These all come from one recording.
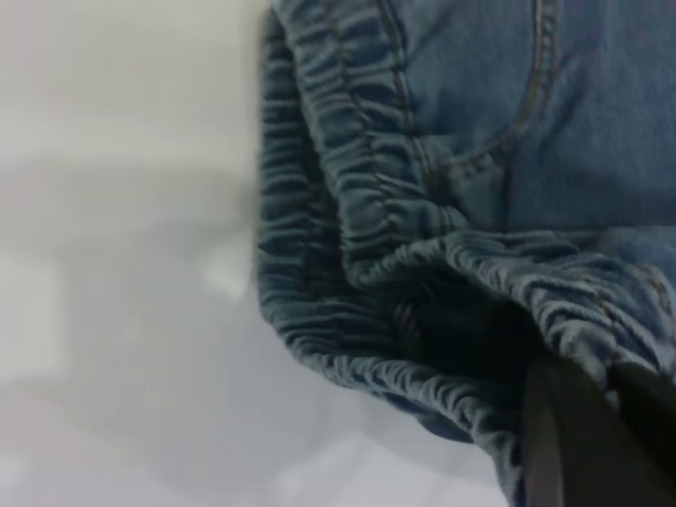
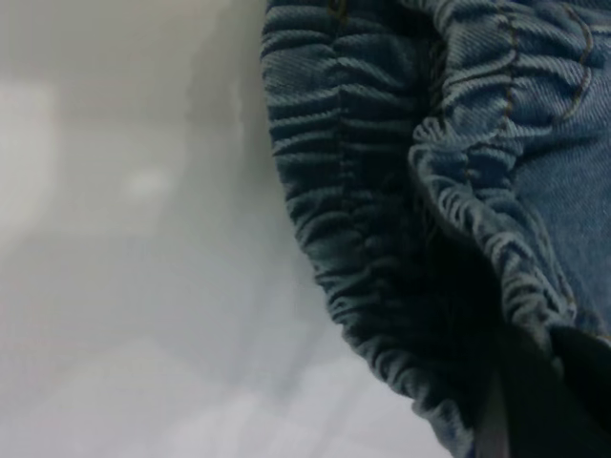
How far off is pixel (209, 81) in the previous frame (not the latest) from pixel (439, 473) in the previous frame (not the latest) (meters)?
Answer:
0.181
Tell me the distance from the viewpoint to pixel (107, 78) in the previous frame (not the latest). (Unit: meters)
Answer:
0.226
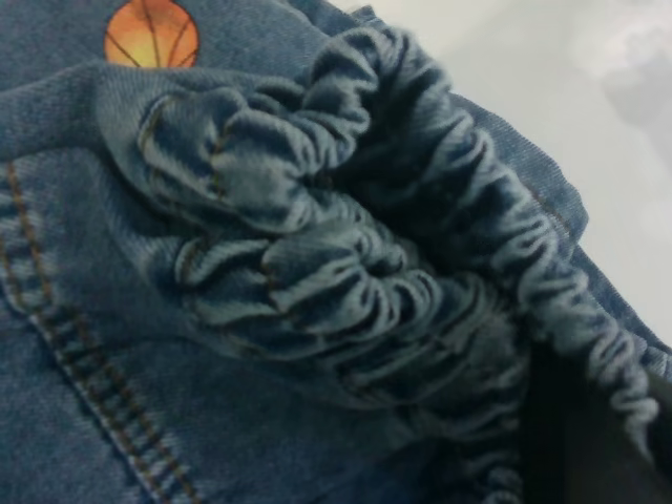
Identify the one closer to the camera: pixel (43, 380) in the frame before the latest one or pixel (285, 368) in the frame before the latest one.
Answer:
pixel (43, 380) in the frame before the latest one
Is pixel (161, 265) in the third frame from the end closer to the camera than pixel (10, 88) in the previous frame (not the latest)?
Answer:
No.
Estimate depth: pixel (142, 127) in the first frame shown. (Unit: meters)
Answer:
0.232
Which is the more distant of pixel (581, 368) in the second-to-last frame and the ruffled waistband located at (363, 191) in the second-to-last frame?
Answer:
ruffled waistband located at (363, 191) in the second-to-last frame
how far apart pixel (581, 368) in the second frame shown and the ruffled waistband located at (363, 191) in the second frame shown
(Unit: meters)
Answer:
0.081
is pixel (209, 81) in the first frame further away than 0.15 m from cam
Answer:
Yes.
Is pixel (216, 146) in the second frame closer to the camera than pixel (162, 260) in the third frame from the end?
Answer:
Yes.
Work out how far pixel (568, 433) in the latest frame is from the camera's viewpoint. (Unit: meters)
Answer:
0.097
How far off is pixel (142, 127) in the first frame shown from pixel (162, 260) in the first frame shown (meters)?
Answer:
0.048
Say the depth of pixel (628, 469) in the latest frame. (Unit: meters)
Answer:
0.088
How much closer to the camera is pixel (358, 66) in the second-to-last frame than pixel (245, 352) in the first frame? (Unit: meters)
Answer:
0.081
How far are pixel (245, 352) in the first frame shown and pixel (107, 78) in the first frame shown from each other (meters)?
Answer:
0.109
